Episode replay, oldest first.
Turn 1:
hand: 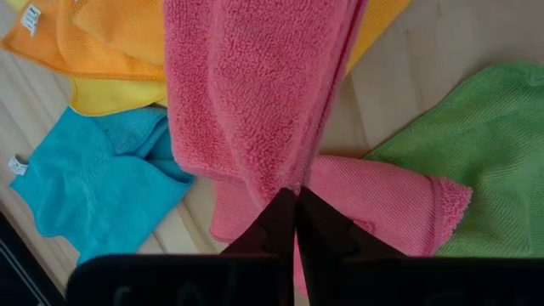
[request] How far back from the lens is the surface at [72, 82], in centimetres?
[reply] 28.2 centimeters.
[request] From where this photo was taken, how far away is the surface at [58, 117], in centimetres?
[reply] 31.4 centimeters.
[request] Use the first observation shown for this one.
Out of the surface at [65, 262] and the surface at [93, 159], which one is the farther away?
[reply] The surface at [65, 262].
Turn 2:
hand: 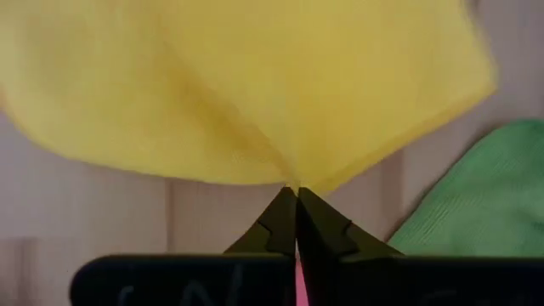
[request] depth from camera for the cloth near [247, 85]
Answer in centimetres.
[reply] 14.5 centimeters.
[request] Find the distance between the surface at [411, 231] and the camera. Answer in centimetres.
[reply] 15.8 centimeters.
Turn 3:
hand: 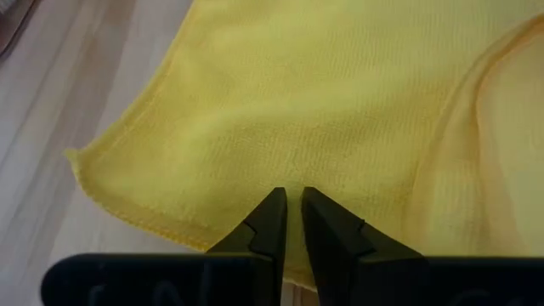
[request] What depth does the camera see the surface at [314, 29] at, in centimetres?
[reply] 13.6 centimeters.
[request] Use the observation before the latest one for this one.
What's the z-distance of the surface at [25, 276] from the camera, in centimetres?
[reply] 14.1 centimeters.
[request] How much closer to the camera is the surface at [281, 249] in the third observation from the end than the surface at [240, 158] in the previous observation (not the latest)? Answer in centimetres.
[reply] 8.8 centimeters.
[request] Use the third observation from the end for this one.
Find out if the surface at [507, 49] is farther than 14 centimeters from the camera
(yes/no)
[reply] Yes.
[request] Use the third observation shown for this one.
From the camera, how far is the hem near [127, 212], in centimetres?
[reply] 11.3 centimeters.
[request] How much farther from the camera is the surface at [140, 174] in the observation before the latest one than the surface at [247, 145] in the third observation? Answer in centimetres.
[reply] 2.9 centimeters.
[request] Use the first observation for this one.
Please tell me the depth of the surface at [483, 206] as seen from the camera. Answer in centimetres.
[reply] 20.4 centimeters.
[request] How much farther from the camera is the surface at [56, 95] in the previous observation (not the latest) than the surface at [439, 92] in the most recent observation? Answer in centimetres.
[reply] 2.1 centimeters.
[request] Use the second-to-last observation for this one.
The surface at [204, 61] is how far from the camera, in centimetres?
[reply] 14.2 centimeters.
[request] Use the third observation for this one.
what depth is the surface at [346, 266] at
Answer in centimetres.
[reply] 6.3 centimeters.
